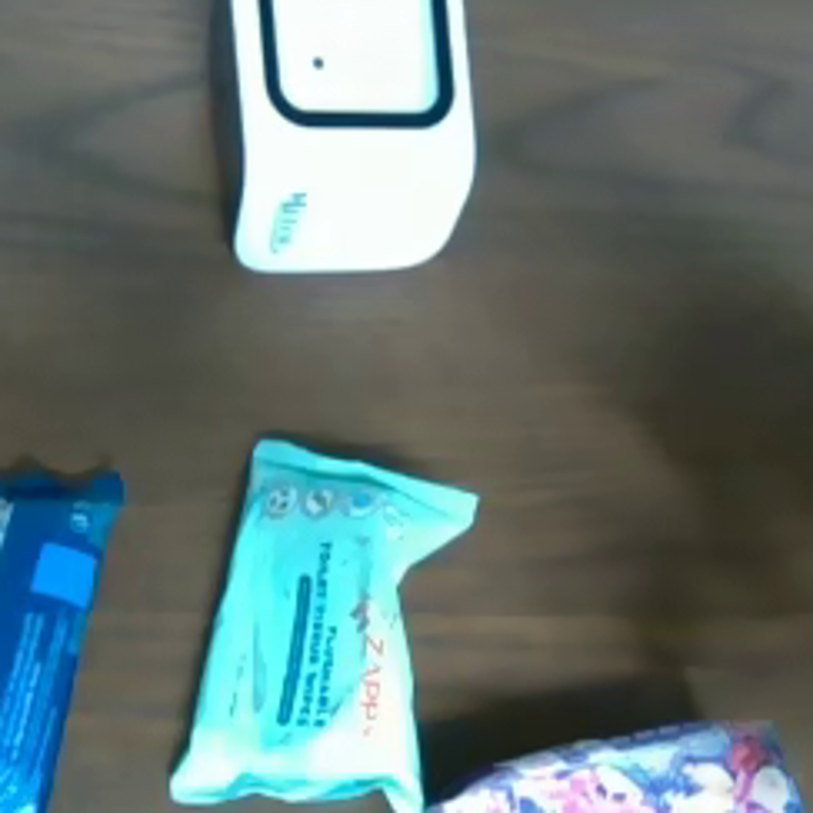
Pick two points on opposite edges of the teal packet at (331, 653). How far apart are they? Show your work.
True size ≈ 12.4 cm
Edge pixels: (294, 800), (379, 467)
Apparent size = √((379 − 294)² + (800 − 467)²) = 344 px
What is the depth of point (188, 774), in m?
0.351
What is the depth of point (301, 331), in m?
0.429
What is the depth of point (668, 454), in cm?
45.2
